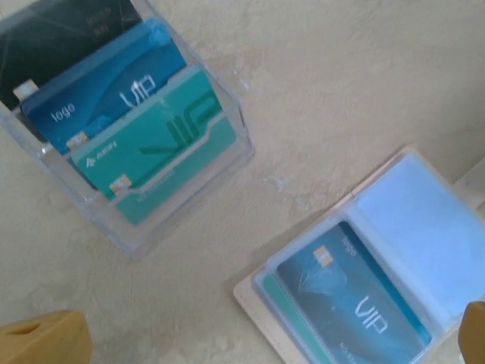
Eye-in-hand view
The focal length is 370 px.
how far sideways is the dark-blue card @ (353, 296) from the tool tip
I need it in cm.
Right: 5 centimeters.
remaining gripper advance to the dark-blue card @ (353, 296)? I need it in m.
Roughly 0.10 meters.
